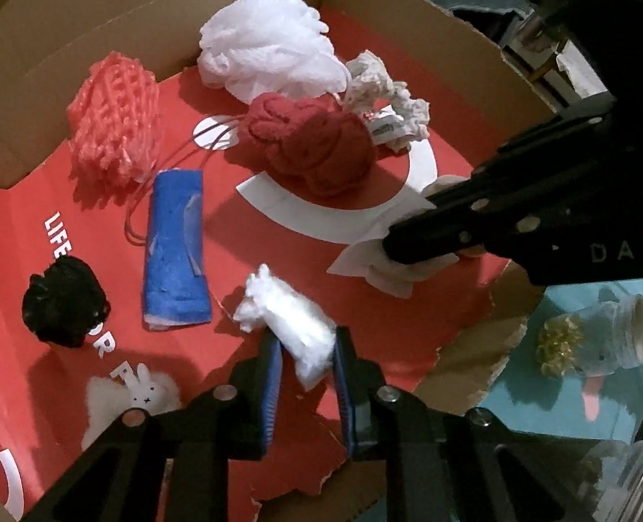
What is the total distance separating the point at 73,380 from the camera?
0.105 metres

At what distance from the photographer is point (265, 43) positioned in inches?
5.12

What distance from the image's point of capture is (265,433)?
7.0 centimetres

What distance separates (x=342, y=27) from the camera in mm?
202

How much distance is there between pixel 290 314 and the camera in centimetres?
10.9

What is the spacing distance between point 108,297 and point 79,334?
0.026m

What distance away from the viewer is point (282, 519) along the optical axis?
3.49 inches

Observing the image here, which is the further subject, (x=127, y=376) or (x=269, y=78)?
(x=269, y=78)

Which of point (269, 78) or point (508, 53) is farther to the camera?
point (508, 53)

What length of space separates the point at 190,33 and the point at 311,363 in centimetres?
21.7

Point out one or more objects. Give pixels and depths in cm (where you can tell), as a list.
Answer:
- cardboard box (73, 13)
- cotton wad (292, 322): 10.8 cm

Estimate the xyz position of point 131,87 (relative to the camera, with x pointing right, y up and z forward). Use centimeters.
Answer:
(-9.3, 8.6, 11.1)

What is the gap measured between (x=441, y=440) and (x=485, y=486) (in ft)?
0.068

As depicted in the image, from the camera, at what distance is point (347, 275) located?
14.3cm

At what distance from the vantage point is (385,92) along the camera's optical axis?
15.5 cm

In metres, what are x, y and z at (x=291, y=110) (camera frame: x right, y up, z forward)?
(-0.014, 0.073, 0.134)

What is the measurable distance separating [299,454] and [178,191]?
129mm
